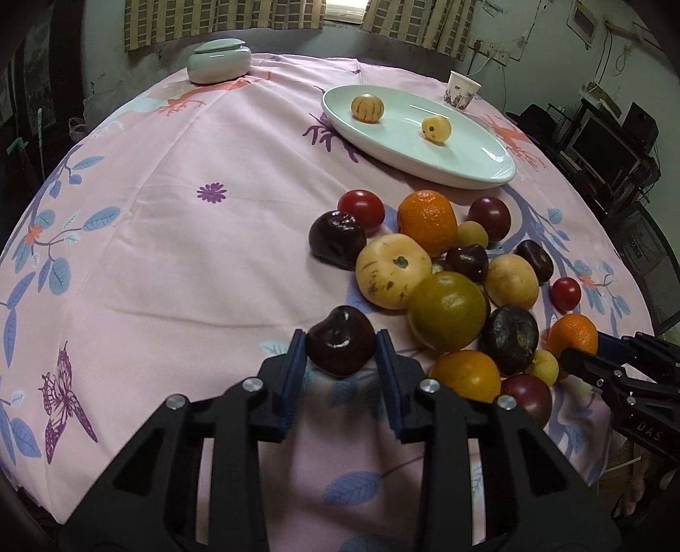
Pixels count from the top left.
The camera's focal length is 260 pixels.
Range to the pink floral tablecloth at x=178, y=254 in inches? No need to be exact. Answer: around 6 in
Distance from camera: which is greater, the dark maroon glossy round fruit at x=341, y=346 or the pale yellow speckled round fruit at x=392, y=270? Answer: the pale yellow speckled round fruit
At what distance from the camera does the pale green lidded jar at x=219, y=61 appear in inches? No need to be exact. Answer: around 13 in
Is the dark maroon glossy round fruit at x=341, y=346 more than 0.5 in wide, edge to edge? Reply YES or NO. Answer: YES
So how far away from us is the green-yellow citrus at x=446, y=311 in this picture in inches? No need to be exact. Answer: around 4 in
